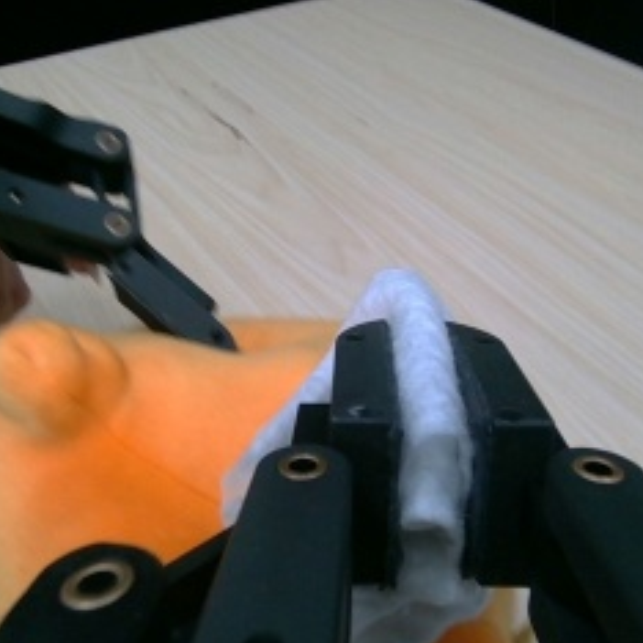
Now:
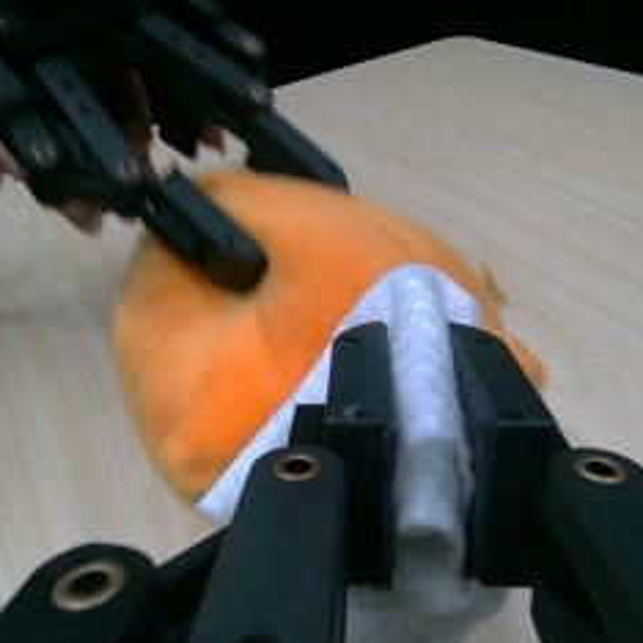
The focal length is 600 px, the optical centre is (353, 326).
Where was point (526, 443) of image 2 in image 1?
on the gripper
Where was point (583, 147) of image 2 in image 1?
[554, 142]
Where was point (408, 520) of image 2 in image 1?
moved
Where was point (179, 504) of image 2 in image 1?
hidden
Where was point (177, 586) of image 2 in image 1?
on the gripper
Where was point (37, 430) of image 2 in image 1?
out of view
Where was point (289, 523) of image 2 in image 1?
on the gripper
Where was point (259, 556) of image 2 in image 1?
on the gripper
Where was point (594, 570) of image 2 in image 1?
on the gripper
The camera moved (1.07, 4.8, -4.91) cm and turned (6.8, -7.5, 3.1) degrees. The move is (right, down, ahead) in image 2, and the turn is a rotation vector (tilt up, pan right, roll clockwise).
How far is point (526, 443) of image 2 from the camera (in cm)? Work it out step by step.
Same point in image 1: it moves with the camera, so can't triangulate
Depth ≈ 7.2 cm
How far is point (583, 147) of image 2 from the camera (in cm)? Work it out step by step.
Same point in image 1: (554, 142)
Lens distortion: small
Without the rotation = (554, 142) rotated by (-6.8, 7.5, -3.1) degrees = (629, 197)
Disparity in y = 197 - 147 = 50 px
Pixels from centre = 197 - 326 = -129 px
Depth = (focal length × move down - pixels from centre × move ahead) / disparity = (600 × 4.8 - (-129) × (-4.91)) / 50 = (2880 - 633.39) / 50 = 2246.61 / 50 = 44.9 cm
